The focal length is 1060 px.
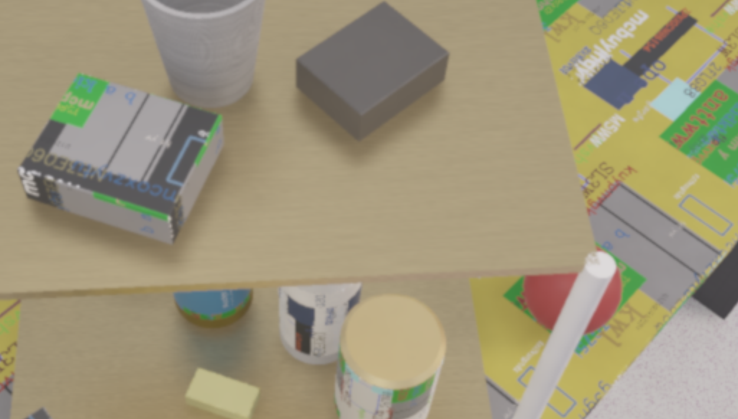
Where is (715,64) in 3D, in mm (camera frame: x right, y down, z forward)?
(339, -142, 1058)

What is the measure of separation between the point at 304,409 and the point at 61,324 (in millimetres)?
208

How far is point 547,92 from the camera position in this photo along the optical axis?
0.61 m

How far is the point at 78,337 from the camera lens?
33.09 inches

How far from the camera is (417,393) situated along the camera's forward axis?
738 millimetres

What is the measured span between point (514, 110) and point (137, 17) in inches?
8.93

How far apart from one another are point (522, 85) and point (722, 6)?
0.57 m

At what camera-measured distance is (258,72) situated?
610 mm

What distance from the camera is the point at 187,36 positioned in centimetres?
53.4

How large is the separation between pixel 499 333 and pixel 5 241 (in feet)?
1.50

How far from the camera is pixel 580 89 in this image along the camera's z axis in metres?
1.03

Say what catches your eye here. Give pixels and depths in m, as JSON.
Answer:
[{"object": "block", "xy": [223, 396], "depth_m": 0.804}]

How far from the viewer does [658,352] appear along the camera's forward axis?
180.8cm

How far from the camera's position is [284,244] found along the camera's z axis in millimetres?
547

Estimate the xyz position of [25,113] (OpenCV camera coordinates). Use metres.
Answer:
(-0.190, -0.053, 0.583)
